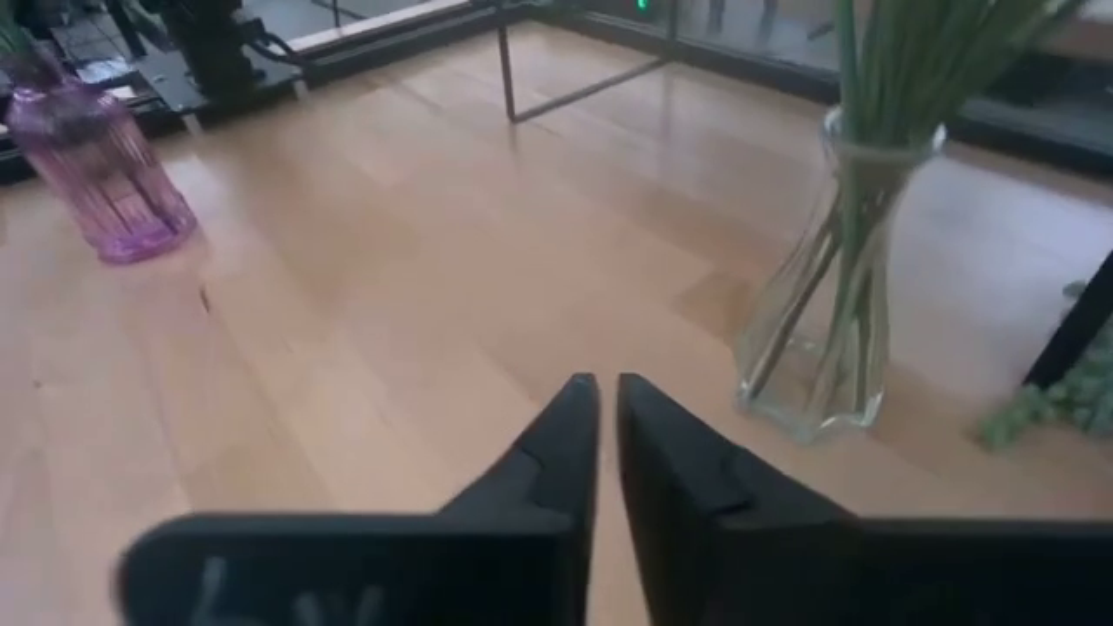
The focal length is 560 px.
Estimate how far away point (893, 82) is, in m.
0.15
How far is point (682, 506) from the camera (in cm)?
6.7
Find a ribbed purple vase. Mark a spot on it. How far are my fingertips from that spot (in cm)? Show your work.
Where the fingertips would meet: at (608, 403), depth ≈ 10.9 cm
Ribbed purple vase: at (99, 178), depth ≈ 34.0 cm
Ahead = object depth − fingertip depth = 34.0 − 10.9 = 23.1 cm
Right of the fingertips ≈ -28.7 cm
Down from the fingertips ≈ -9.8 cm
Total distance = √(ahead² + right² + down²) = √(23.1² + (-28.7)² + (-9.8)²) = 38.1 cm
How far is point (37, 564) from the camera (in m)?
0.22
